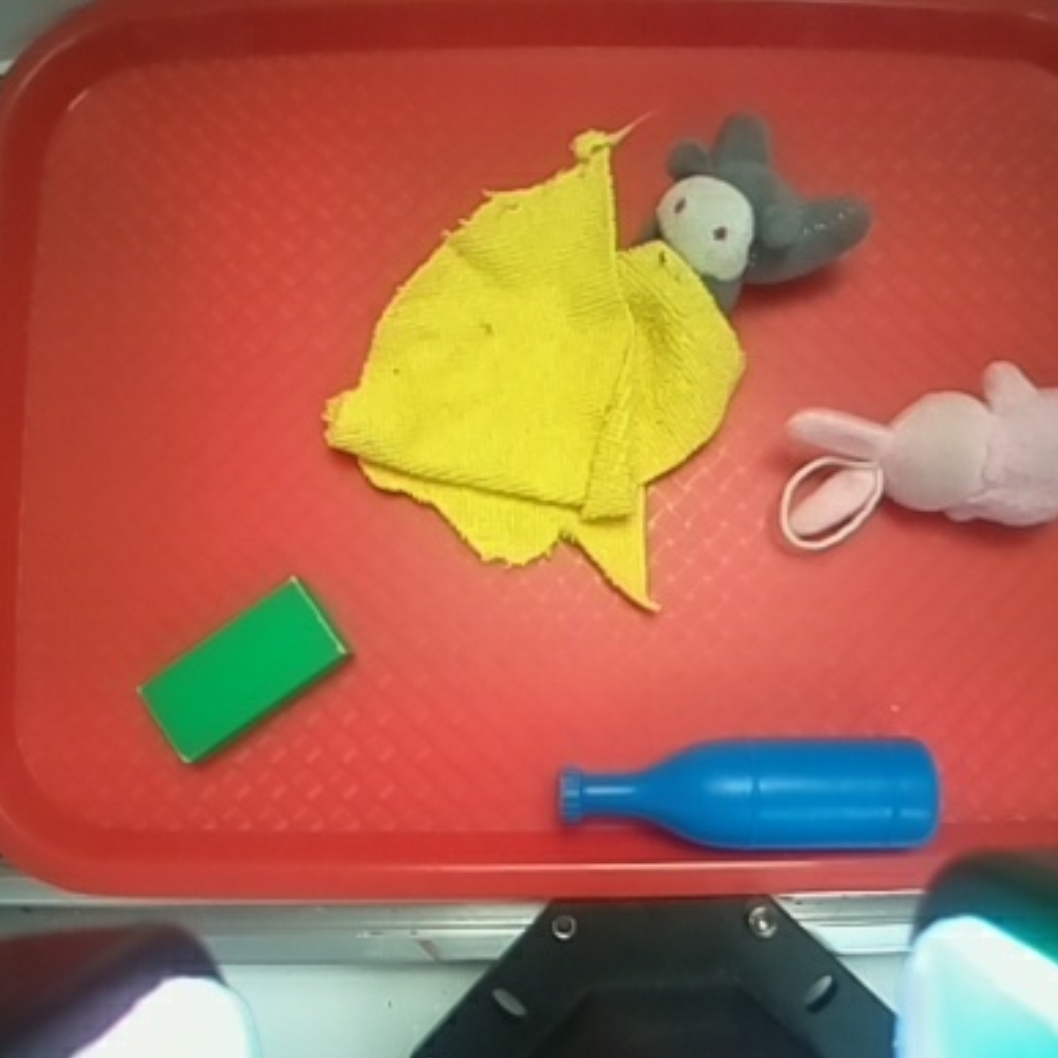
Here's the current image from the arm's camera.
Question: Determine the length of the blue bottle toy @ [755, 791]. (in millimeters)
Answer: Approx. 112 millimeters

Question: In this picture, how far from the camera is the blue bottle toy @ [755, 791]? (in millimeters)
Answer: Approx. 266 millimeters

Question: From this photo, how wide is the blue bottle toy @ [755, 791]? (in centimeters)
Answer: Approx. 3.3 centimeters

